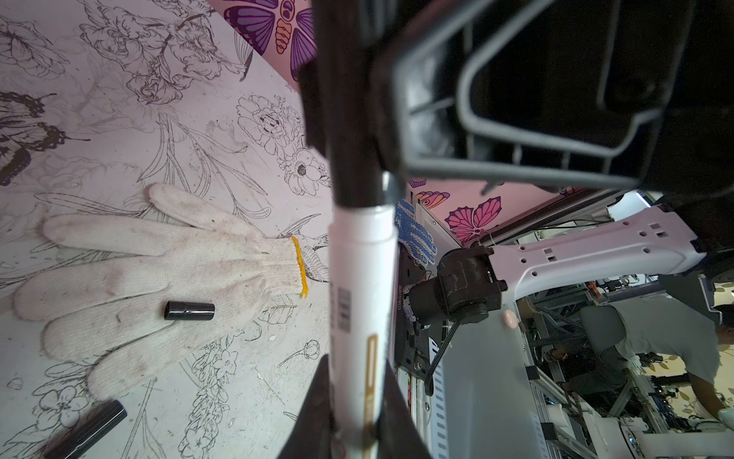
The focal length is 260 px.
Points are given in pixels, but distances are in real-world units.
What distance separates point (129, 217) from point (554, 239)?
1.530 feet

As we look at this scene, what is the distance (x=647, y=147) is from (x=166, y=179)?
0.325 m

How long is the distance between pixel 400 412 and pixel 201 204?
0.271 m

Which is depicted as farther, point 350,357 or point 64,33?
point 64,33

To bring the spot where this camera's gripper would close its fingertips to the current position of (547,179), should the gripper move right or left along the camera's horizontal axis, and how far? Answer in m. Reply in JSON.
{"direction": "right", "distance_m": 0.044}

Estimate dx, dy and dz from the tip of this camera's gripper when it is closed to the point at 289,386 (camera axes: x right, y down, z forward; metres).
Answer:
(-0.061, 0.098, 0.160)

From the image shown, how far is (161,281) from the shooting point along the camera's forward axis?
21.5 cm

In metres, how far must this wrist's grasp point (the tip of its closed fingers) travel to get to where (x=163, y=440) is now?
0.181

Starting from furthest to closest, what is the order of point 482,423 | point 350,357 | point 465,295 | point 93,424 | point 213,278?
point 482,423, point 465,295, point 213,278, point 93,424, point 350,357

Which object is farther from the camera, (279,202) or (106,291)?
(279,202)

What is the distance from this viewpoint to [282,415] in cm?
23.9

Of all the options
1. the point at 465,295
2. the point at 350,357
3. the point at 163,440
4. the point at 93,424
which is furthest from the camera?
the point at 465,295

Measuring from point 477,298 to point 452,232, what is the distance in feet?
1.392

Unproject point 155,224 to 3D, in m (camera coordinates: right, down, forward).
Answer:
(-0.175, 0.001, 0.229)

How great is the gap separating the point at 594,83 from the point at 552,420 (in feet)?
2.952

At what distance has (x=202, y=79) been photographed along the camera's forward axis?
0.347 meters

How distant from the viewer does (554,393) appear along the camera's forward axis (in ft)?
2.321

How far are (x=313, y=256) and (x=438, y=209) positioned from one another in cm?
45.6

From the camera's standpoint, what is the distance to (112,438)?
0.165m

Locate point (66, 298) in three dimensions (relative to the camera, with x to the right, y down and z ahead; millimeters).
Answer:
(-194, 47, 174)

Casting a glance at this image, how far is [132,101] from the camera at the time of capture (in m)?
0.268

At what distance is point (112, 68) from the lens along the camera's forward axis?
267 millimetres

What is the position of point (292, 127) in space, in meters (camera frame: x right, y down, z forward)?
(-0.103, -0.154, 0.440)

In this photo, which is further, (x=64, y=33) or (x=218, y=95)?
(x=218, y=95)

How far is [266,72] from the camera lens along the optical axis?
45.6cm

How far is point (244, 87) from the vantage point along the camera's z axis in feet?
1.306

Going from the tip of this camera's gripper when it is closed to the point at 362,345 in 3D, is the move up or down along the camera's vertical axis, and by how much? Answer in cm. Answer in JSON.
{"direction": "up", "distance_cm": 2.7}
